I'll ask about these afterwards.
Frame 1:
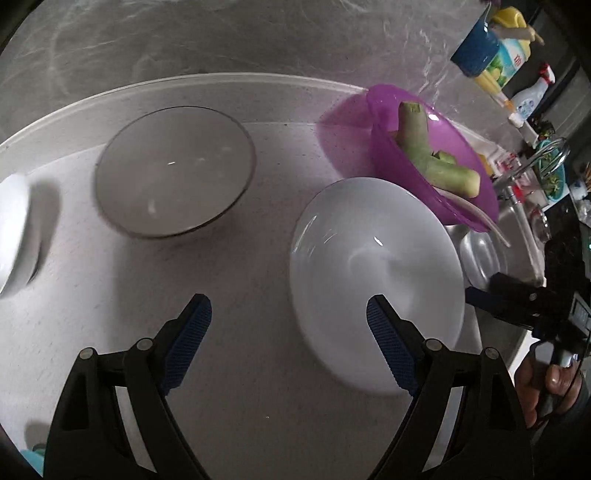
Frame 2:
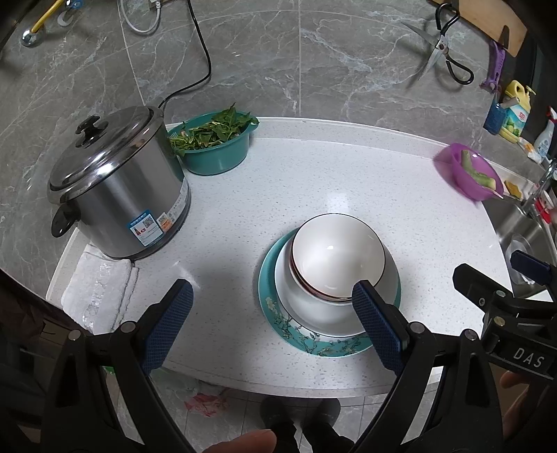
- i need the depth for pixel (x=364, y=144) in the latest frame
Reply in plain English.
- Relative to the camera, pixel (x=364, y=144) in the latest frame sits at a depth of 42.6 cm.
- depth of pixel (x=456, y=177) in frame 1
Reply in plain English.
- In camera coordinates, pixel (x=456, y=177) in frame 1 has a depth of 22.7 cm.
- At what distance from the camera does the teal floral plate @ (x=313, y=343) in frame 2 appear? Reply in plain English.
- Judging by eye, the teal floral plate @ (x=313, y=343) in frame 2 is 18.9 cm from the camera.
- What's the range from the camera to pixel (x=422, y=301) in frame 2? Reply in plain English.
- The range from the camera to pixel (x=422, y=301) in frame 2 is 20.7 cm.
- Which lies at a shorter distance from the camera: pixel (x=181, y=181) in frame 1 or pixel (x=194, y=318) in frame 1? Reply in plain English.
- Of pixel (x=181, y=181) in frame 1 and pixel (x=194, y=318) in frame 1, the lower depth value goes to pixel (x=194, y=318) in frame 1.
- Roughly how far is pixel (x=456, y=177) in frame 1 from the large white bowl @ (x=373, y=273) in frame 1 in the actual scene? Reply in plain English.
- Between pixel (x=456, y=177) in frame 1 and the large white bowl @ (x=373, y=273) in frame 1, the distance is 17.7 cm.
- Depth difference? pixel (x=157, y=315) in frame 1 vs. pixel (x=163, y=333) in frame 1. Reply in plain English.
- Behind pixel (x=163, y=333) in frame 1, at a greater camera distance, sits pixel (x=157, y=315) in frame 1, by 6.8 cm.
